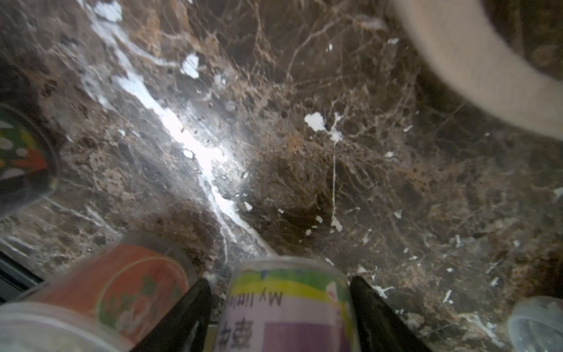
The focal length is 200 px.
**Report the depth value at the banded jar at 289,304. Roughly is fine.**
6 cm

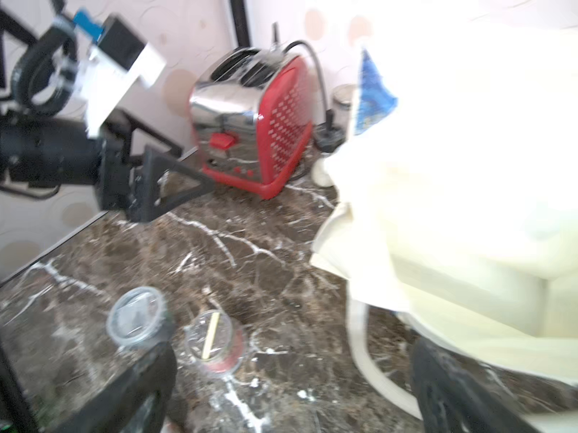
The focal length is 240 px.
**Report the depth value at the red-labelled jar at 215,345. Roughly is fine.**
29 cm

